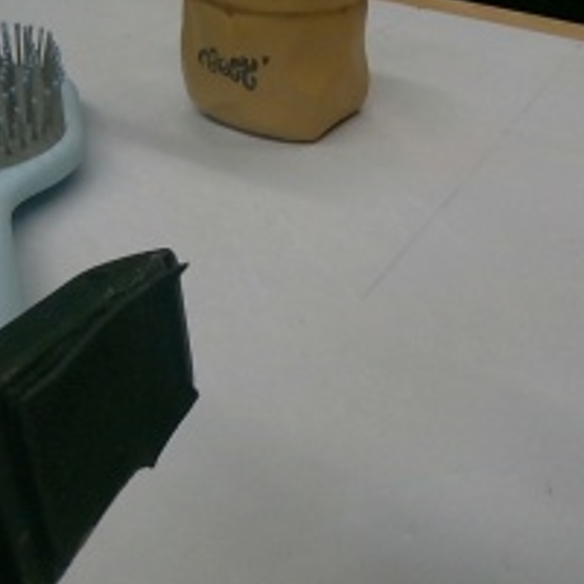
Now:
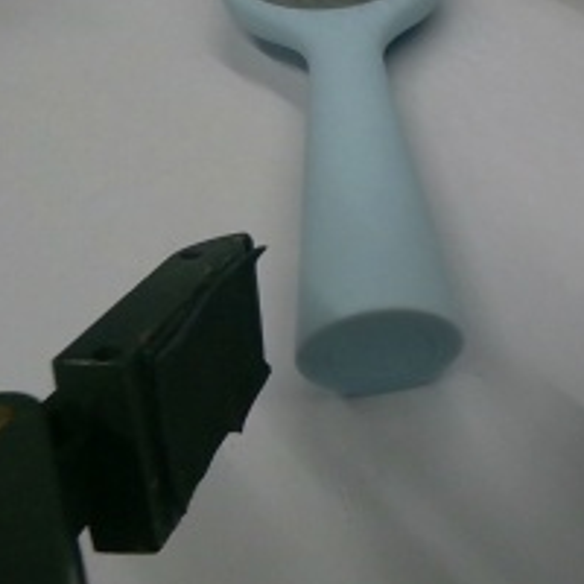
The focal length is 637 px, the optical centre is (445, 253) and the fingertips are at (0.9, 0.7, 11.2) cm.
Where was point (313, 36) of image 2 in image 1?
out of view
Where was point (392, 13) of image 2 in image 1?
[22, 177]
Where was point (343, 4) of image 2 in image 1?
out of view
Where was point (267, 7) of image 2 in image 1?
out of view
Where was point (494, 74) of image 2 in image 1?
[123, 217]
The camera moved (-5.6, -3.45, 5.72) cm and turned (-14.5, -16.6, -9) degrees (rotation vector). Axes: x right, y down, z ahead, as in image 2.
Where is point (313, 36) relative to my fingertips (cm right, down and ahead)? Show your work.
Same point in image 1: out of view, so can't triangulate
Depth ≈ 17.2 cm
Right of the camera = (x - centre x) × depth / focal length = (313 - 445) × 17.2 / 637 = -3.6 cm
Down from the camera = (y - centre y) × depth / focal length = (36 - 253) × 17.2 / 637 = -5.9 cm
Offset = (right, down, depth) - fingertips = (-3.6, -5.9, 17.2) - (0.9, 0.7, 11.2) = (-4.5, -6.6, 6.0) cm
If I closed now, would that point be between the fingertips? no
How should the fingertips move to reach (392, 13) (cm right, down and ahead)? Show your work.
Same point in image 1: (22, 177)
Lens distortion: small
Without the rotation = (22, 177) rotated by (14.5, 16.6, 9) degrees = (258, -23)
Disparity in x = 258 - 392 = -134 px
Pixels from centre = 258 - 445 = -187 px
Depth = (focal length × move right - pixels from centre × move ahead) / disparity = (637 × (-5.6) - (-187) × 5.72) / (-134) = (-3567.2 - (-1069.64)) / (-134) = -2497.56 / (-134) = 18.6 cm
Right of the camera = (x - centre x) × depth / focal length = (392 - 445) × 18.6 / 637 = -1.5 cm
Down from the camera = (y - centre y) × depth / focal length = (13 - 253) × 18.6 / 637 = -7.0 cm
Offset = (right, down, depth) - fingertips = (-1.5, -7.0, 18.6) - (0.9, 0.7, 11.2) = (-2.4, -7.7, 7.4) cm
If I closed now, would that point be between the fingertips? no
